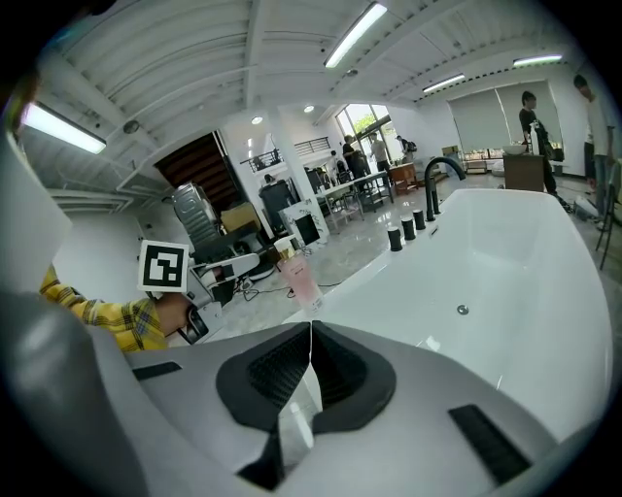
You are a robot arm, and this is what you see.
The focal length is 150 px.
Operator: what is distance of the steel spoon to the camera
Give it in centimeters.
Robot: I can't spot any steel spoon.
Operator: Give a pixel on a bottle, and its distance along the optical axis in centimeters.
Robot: (299, 275), 35.6 centimetres
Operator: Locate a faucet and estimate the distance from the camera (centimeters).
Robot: (429, 186), 51.8 centimetres
